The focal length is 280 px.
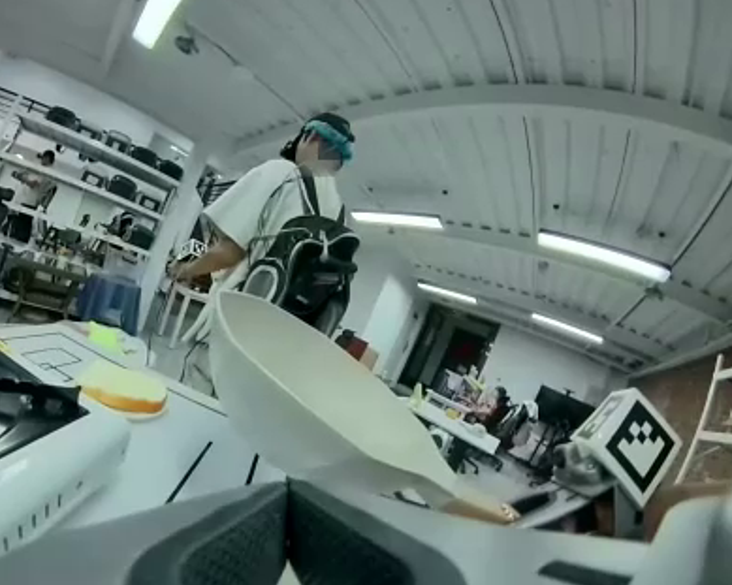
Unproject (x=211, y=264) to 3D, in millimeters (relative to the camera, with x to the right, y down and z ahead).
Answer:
(-422, -92, 719)

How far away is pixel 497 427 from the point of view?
3.567m

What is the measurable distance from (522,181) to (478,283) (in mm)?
3090

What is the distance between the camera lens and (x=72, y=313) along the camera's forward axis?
156.2 centimetres

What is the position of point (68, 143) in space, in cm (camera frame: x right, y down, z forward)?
(-276.4, -170.8, 175.6)

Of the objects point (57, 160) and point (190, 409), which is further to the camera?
point (57, 160)

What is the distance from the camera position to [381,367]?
221.21 inches

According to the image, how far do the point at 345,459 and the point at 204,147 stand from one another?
4.109m

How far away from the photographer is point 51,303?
150.1cm

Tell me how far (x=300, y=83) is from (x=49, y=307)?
2.993m

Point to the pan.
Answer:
(309,401)

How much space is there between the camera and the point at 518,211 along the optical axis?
10.196ft

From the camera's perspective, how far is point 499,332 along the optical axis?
230.93 inches

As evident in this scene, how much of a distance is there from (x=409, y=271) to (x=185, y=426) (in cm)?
579.7

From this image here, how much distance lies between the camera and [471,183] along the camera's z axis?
3007mm

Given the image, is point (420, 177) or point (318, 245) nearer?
point (318, 245)

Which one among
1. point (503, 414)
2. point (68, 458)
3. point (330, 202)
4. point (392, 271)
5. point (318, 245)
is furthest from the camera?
point (392, 271)

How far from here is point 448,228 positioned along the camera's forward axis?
4064 mm
